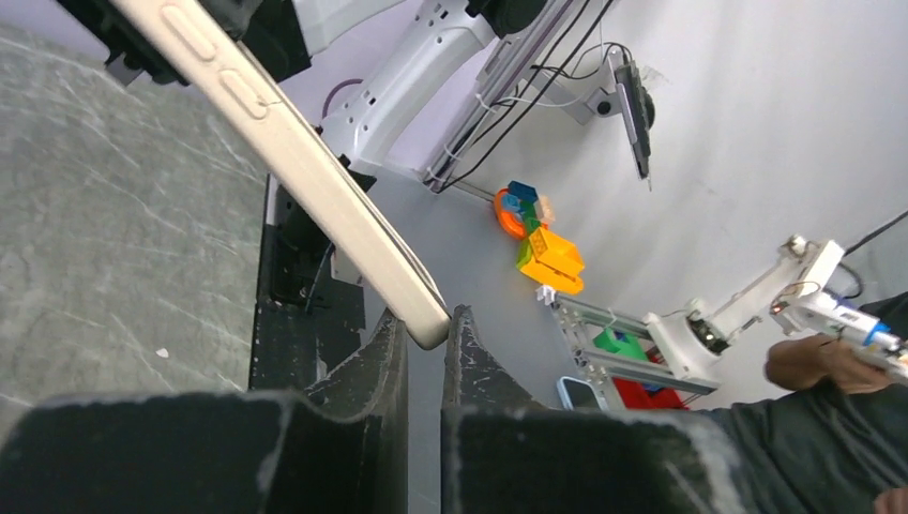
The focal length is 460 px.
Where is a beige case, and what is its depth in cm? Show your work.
Location: (215, 63)
Endpoints: (274, 174), (317, 135)
Size in the image = sqrt((317 - 274)^2 + (174 - 135)^2) = 58 px
Actual size ≈ 1.4 cm
Distance from the camera = focal length * actual size / size in the image = 460 * 1.4 / 58 = 11.1 cm
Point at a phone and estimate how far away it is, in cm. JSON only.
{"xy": [578, 395], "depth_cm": 68.6}
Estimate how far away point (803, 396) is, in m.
0.842
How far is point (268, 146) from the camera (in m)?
0.107
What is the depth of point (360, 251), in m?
0.117
